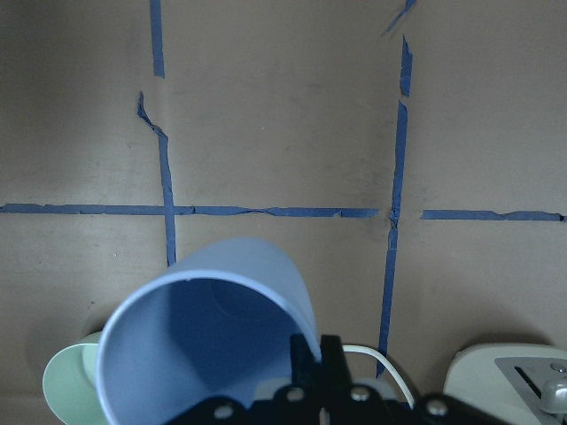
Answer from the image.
(1) How far into the scene is pixel x=72, y=124, counting from the camera?
Options: 405 mm | 832 mm | 198 mm
Solution: 405 mm
(2) Checking: how far is pixel x=266, y=311 from my camera right now?
Options: 239 mm | 442 mm
Solution: 239 mm
(3) Say the depth of pixel x=328, y=311.
Options: 212 mm | 970 mm | 454 mm
Solution: 454 mm
(4) hey which is further back, pixel x=308, y=413 or pixel x=525, y=243
Options: pixel x=525, y=243 | pixel x=308, y=413
Solution: pixel x=525, y=243
(5) Pixel x=65, y=283 vs pixel x=290, y=319: is the first one nearer the camera?
Options: Yes | No
Solution: No
